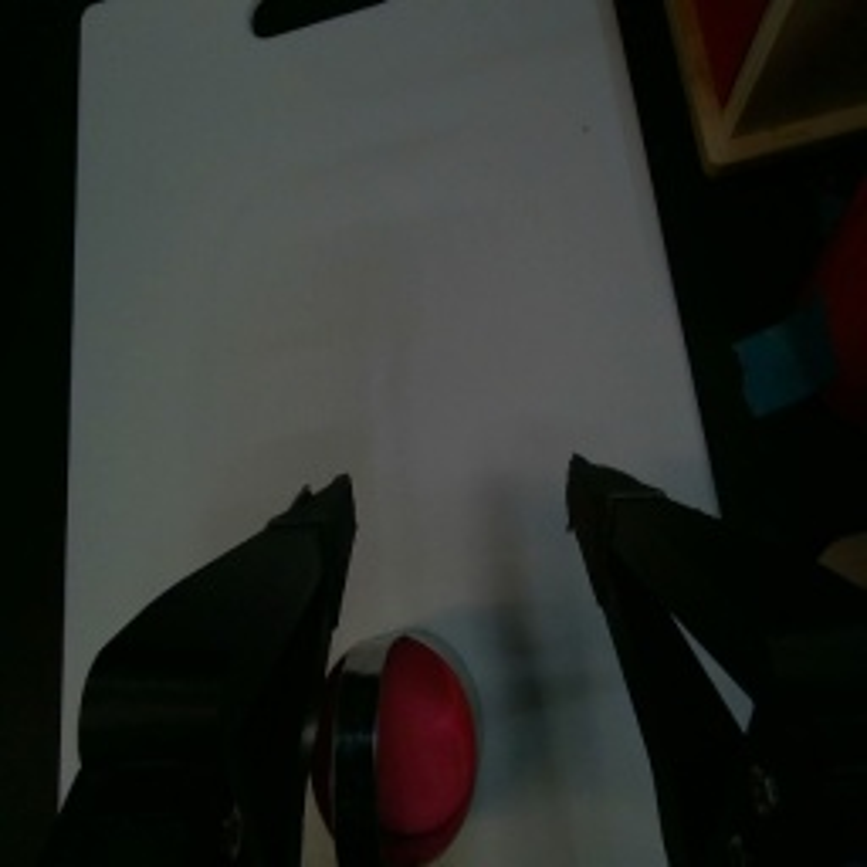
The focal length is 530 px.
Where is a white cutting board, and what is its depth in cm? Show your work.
Location: (408, 248)
Opposite edges: (72, 420), (698, 438)
Apparent size = sqrt((698 - 72)^2 + (438 - 420)^2) = 626 px
Actual size: about 25.3 cm
Distance = focal length * actual size / apparent size = 530 * 25.3 / 626 = 21.4 cm
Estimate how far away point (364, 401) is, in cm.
20.6
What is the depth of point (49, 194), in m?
0.255
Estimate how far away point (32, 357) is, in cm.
23.9
